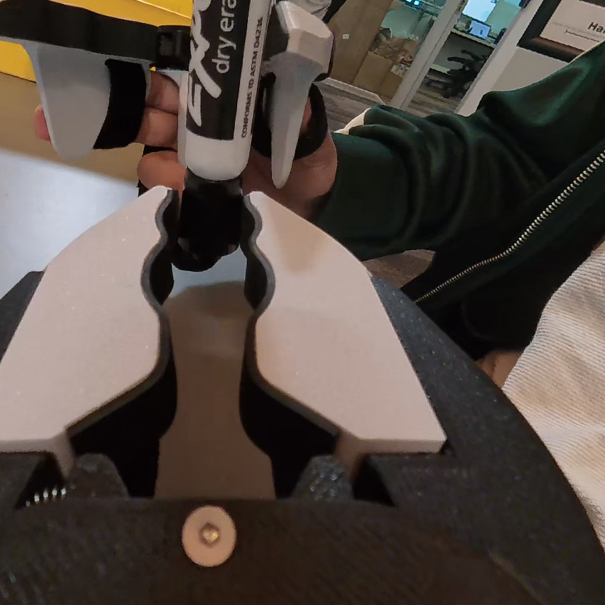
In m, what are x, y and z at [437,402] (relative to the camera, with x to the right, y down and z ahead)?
(0.019, 0.014, 0.077)

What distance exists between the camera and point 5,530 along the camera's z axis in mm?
50

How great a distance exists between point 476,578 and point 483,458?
0.018 metres

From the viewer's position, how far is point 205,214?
11.9 cm

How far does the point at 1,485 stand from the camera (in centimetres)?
5.7

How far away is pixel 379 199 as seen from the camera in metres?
0.323

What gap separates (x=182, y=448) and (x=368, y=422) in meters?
0.142

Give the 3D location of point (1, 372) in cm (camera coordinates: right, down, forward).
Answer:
(-4.9, 1.1, 6.8)

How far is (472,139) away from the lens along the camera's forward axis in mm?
347

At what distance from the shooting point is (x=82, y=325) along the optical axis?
0.077 m

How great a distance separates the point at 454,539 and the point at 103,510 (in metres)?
0.039

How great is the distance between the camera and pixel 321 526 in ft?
0.187

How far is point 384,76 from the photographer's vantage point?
428.9cm

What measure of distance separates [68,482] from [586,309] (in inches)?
12.13

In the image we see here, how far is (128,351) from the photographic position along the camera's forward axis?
0.245 ft

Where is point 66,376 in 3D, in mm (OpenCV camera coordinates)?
(-38, 11, 69)
